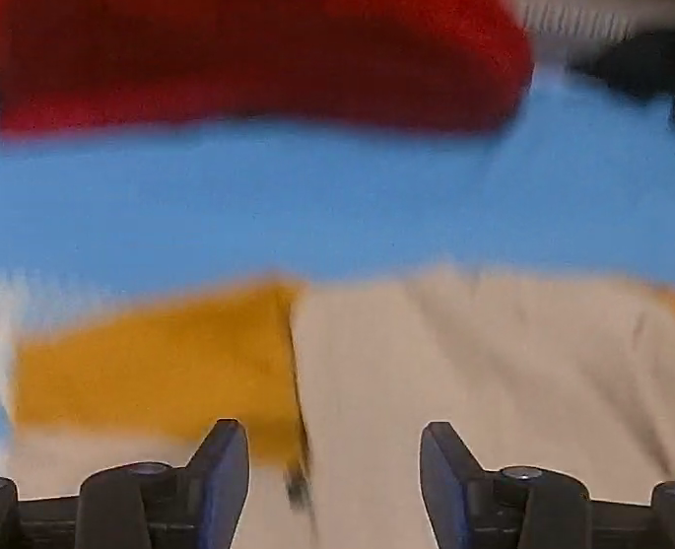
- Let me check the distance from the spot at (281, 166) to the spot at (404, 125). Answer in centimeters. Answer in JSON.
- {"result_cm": 14.3}
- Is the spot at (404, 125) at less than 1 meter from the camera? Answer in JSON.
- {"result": true}
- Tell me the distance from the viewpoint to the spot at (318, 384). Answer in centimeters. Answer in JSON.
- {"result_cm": 41.3}
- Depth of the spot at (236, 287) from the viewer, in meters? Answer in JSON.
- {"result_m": 0.496}
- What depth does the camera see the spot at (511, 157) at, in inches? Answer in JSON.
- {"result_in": 29.9}
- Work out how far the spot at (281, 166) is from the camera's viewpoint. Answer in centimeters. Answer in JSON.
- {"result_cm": 69.4}
